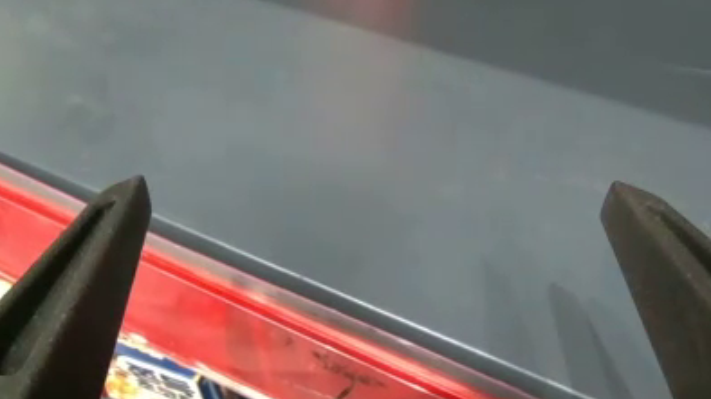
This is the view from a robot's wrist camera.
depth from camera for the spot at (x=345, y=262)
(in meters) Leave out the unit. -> 0.184
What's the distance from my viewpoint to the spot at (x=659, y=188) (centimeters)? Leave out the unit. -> 21.5
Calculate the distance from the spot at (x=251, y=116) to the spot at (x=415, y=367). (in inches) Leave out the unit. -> 4.5
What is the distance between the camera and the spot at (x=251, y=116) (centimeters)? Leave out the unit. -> 22.6
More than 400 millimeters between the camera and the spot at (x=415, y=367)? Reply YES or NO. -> NO
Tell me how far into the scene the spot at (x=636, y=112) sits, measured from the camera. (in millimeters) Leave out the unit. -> 243
